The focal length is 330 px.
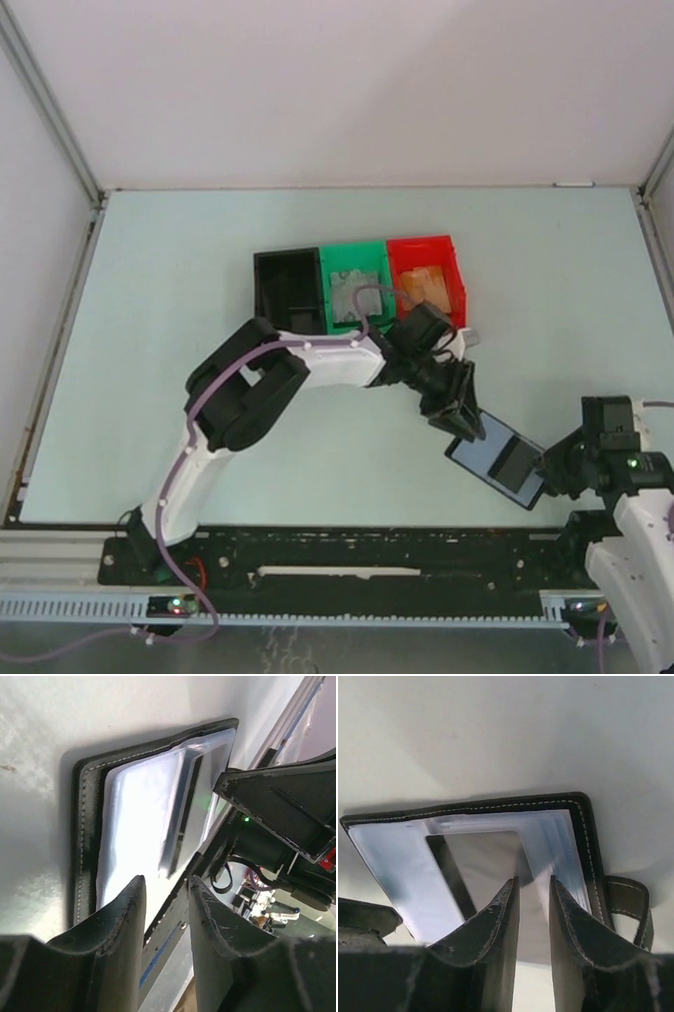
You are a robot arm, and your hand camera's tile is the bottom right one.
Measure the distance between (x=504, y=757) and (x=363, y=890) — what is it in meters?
0.179

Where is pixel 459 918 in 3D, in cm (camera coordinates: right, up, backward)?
(-2.8, -4.6, -20.4)

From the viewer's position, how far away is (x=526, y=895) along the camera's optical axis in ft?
0.538

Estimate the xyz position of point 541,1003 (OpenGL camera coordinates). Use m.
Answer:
(0.025, -0.113, -0.228)

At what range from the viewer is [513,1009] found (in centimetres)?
25.3

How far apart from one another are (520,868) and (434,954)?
11.8 cm

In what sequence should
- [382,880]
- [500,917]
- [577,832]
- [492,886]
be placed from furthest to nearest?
[382,880], [492,886], [577,832], [500,917]

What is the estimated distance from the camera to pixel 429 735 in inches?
5.72

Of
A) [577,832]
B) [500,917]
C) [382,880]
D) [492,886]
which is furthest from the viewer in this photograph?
[382,880]

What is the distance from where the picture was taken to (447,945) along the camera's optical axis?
7.8 centimetres

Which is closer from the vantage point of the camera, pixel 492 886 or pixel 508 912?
pixel 508 912

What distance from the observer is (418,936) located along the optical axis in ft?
0.792

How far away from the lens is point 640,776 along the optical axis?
11.0cm

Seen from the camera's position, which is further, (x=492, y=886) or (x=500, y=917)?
(x=492, y=886)

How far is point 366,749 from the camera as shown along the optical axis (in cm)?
16.9

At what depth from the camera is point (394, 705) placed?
14.6 centimetres

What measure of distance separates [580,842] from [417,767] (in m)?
0.084

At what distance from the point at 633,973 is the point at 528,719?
10.3 cm

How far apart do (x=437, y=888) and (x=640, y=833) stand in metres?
0.122

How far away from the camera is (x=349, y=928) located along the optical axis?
181 mm

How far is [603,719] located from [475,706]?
0.162ft

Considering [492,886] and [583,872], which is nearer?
[583,872]

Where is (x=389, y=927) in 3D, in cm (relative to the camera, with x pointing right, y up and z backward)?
(-7.1, -5.1, -20.7)
